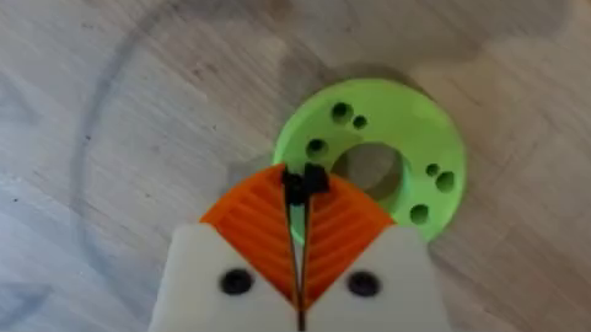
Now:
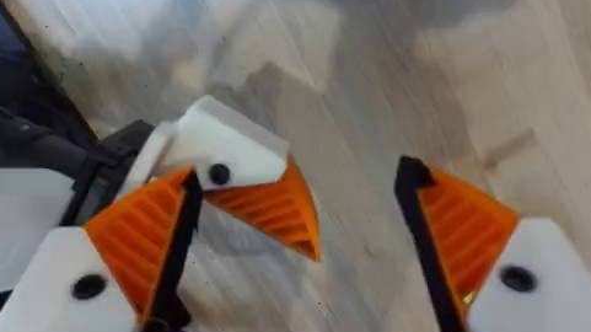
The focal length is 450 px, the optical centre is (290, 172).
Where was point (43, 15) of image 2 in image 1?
out of view
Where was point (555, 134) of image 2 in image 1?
out of view
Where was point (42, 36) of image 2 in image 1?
out of view
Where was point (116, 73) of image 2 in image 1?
out of view
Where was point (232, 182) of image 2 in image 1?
moved
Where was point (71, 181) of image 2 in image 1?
out of view
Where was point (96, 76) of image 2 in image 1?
out of view
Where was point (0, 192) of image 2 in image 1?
out of view
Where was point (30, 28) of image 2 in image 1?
out of view
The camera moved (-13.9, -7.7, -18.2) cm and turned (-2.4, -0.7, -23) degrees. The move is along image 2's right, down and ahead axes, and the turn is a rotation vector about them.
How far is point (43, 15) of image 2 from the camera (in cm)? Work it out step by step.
Same point in image 1: out of view, so can't triangulate
Depth by eye ≈ 37.4 cm
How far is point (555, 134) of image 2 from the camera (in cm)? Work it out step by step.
Same point in image 1: out of view, so can't triangulate
Depth by eye ≈ 37.1 cm
